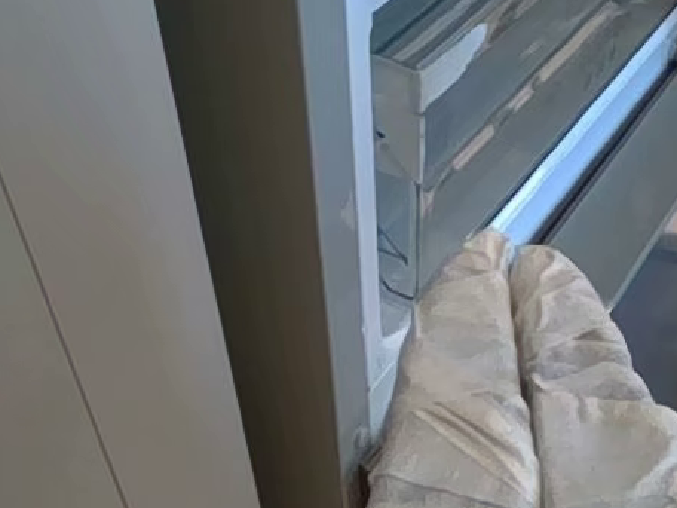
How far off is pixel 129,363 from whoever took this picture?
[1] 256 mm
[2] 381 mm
2

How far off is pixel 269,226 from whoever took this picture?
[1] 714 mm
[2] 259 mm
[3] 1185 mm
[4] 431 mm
4

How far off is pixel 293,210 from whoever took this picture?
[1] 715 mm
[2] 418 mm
2

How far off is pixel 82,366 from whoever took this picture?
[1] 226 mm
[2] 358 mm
2

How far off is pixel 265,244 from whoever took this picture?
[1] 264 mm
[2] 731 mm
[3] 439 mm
3

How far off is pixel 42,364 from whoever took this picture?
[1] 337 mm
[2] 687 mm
1

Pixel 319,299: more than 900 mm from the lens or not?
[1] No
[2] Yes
1

